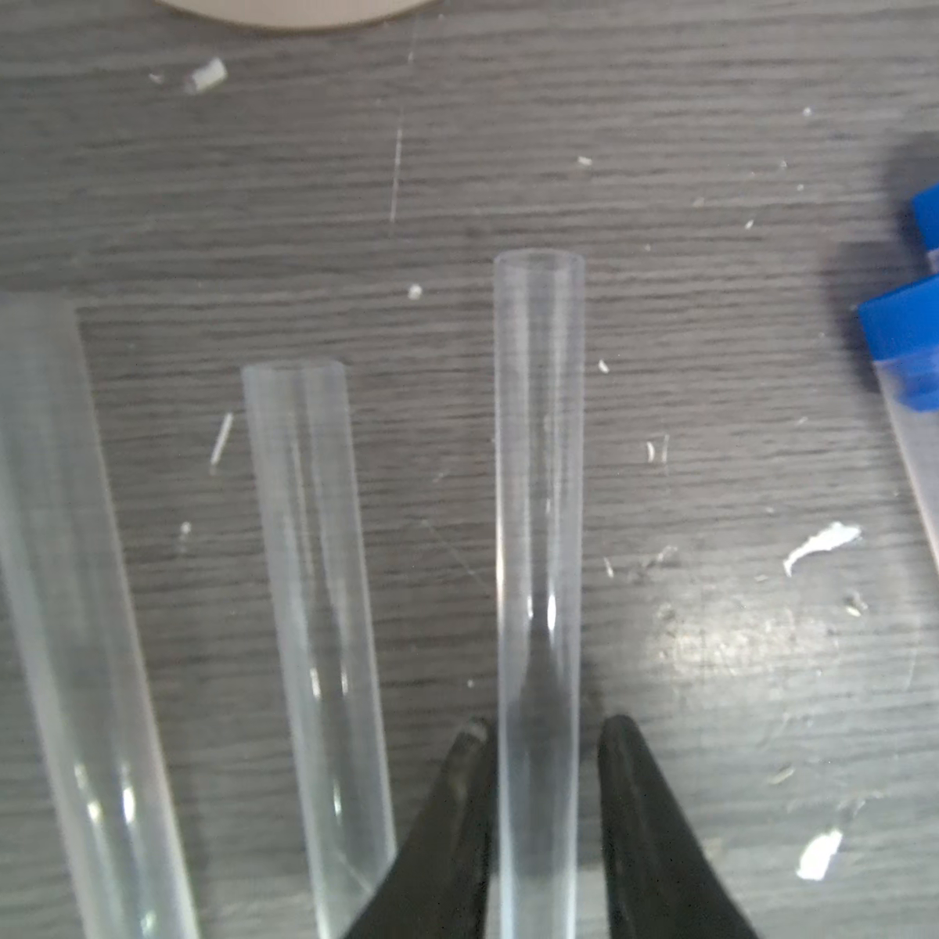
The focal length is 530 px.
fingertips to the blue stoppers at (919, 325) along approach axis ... 25 mm
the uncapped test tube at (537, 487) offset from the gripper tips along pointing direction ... 22 mm
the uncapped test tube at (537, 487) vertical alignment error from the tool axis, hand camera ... Up: 39 mm
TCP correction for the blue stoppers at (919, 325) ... Right: 65 mm / up: 67 mm
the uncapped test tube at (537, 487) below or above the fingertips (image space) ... Above
